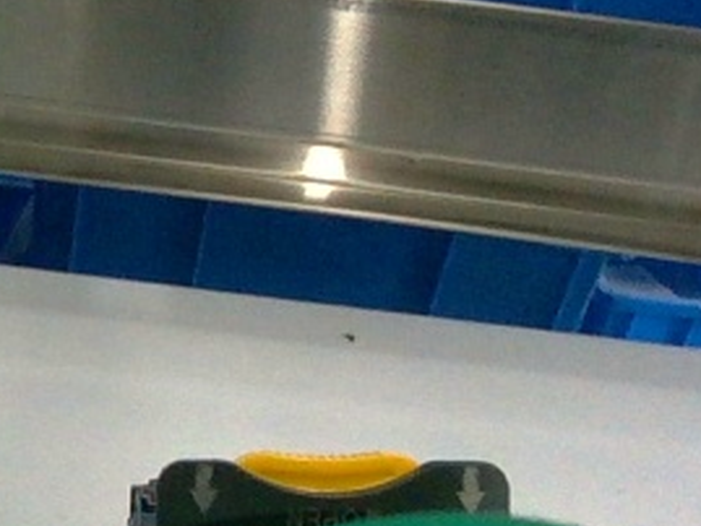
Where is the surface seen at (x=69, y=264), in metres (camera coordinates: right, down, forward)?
(-0.219, 0.001, 0.799)

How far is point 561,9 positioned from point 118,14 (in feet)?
0.57

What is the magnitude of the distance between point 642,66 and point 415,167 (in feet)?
0.32

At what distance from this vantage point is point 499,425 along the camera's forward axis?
0.50 m

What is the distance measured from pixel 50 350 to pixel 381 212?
0.546 feet

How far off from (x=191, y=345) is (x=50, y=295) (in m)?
0.08

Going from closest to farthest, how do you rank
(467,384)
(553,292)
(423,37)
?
(423,37) < (467,384) < (553,292)

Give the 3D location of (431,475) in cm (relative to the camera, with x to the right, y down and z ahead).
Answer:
(0.8, 2.2, 11.0)

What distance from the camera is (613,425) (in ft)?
1.70

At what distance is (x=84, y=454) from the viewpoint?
17.05 inches

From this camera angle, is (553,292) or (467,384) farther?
(553,292)

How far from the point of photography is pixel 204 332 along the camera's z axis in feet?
1.68

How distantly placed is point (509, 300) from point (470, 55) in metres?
0.43

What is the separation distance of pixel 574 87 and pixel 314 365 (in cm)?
17.2

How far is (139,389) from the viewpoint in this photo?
1.546 ft

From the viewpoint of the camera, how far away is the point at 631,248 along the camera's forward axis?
49.8cm

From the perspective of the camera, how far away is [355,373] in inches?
20.06

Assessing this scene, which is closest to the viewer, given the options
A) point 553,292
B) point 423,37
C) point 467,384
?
point 423,37

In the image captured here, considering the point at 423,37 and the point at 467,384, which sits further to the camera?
the point at 467,384

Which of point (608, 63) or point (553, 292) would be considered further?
point (553, 292)

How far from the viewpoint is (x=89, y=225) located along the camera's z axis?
786 millimetres

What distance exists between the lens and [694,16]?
47.1cm

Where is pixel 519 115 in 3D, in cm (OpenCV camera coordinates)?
(6.8, -6.0, 45.3)
